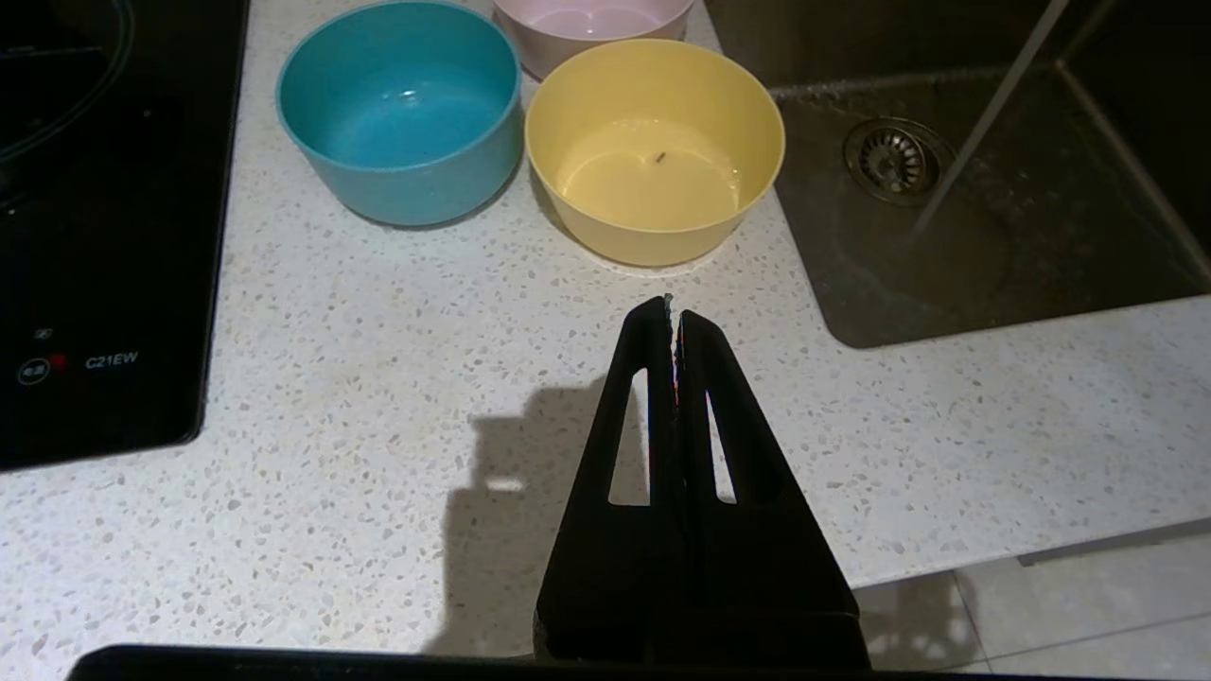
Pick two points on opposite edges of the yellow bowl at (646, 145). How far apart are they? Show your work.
Actual size ≈ 11.9 cm
Opposite edges: (571, 234), (723, 56)
Apparent size = sqrt((723 - 571)^2 + (234 - 56)^2) = 234 px
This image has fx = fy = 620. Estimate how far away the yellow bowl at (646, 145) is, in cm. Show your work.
Distance = focal length * actual size / apparent size = 620 * 11.9 / 234 = 31.5 cm
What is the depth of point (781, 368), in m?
0.293
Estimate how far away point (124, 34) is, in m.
0.366
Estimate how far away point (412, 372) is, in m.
0.288
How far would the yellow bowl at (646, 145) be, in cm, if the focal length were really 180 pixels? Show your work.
Distance = focal length * actual size / apparent size = 180 * 11.9 / 234 = 9.2 cm
